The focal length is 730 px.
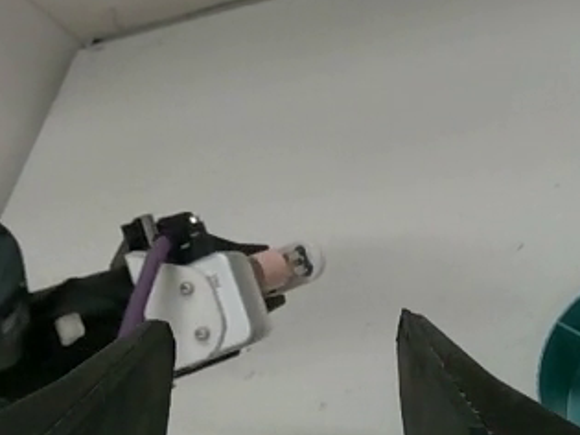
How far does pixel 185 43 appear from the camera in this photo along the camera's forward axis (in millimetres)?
1052

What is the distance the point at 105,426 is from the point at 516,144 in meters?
0.619

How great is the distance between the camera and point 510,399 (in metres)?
0.097

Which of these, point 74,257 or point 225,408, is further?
point 74,257

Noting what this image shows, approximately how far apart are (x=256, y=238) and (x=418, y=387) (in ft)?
2.195

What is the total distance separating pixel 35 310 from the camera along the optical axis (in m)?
0.342

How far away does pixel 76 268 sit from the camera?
3.029 ft

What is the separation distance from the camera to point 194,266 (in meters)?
0.303

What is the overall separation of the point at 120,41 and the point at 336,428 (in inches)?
30.26

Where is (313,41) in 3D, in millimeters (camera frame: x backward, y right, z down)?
(-896, 30, -214)

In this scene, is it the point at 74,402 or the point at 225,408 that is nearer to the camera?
the point at 74,402

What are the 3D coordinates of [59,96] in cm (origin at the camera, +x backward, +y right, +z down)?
(-116.9, -36.5, -19.1)

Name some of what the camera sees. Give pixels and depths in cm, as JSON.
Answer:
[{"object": "block", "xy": [291, 268], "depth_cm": 42.8}, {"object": "cup", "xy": [568, 354], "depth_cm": 46.4}]

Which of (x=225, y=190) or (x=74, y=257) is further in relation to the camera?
(x=74, y=257)

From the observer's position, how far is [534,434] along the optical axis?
0.084m

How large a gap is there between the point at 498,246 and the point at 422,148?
14.4cm

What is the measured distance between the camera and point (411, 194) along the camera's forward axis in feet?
2.295

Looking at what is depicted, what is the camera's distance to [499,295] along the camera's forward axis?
0.598 m
